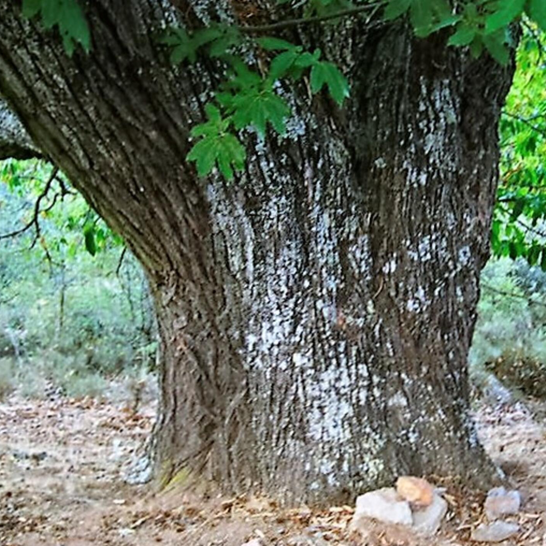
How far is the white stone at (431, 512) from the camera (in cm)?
308.0
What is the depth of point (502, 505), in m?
3.244
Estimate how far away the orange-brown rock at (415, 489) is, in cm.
313.1
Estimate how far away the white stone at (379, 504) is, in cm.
306.2
